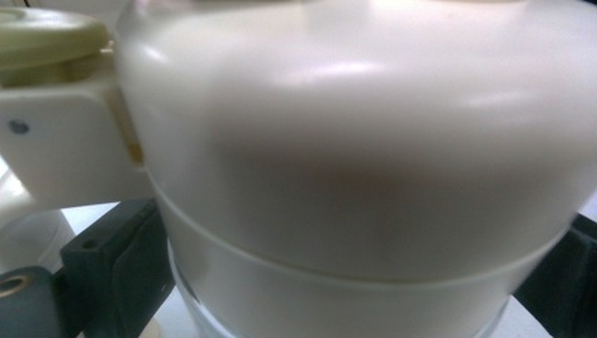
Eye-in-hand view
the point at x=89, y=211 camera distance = 6.9 inches.
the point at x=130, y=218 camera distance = 2.5 inches.
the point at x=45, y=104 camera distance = 1.5 inches.
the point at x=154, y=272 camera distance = 2.7 inches.
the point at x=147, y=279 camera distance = 2.6 inches.
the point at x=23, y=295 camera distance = 1.8 inches.
